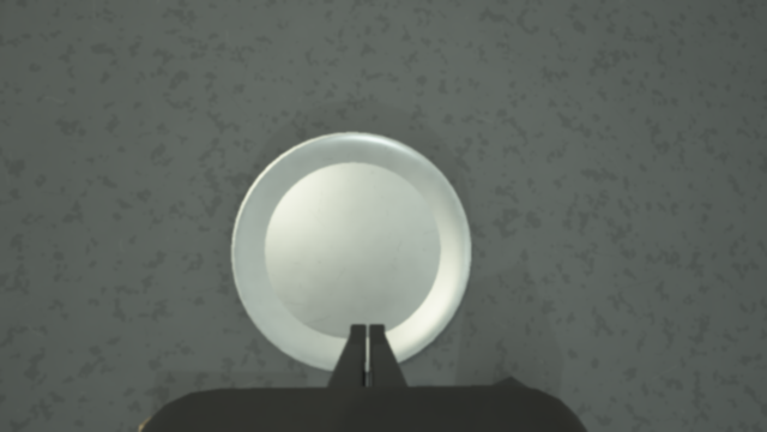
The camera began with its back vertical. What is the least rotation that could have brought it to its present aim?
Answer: 80 degrees
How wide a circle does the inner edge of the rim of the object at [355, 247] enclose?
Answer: 16.0 cm
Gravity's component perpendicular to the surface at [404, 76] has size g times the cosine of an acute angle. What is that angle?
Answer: 0 degrees
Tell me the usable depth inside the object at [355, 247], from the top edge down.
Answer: 0.9 cm
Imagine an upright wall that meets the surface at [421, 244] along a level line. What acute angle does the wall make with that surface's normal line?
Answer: 0 degrees
